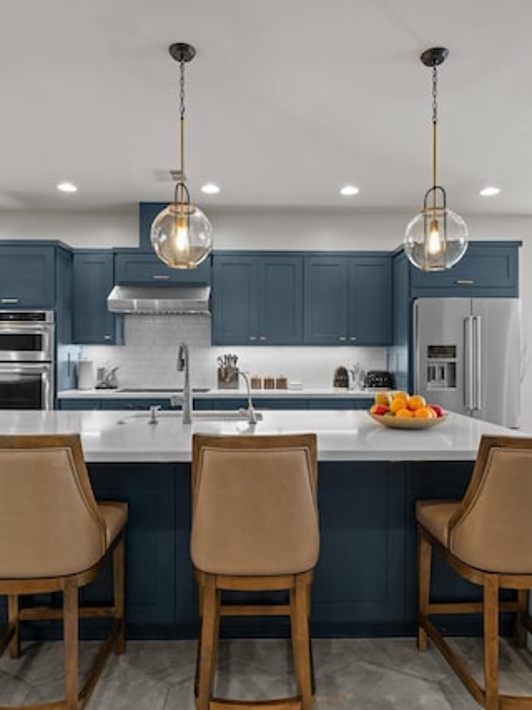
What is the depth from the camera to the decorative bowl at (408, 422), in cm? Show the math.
Edges: (371, 419), (446, 420)
Real size across the view ≈ 32.7 cm
Size in the image = √((446 − 371)² + (420 − 419)²) = 75 px
Focal length ≈ 540 px
Distance = focal length × real size ÷ size in the image = 540 × 32.7 ÷ 75 = 235.4 cm
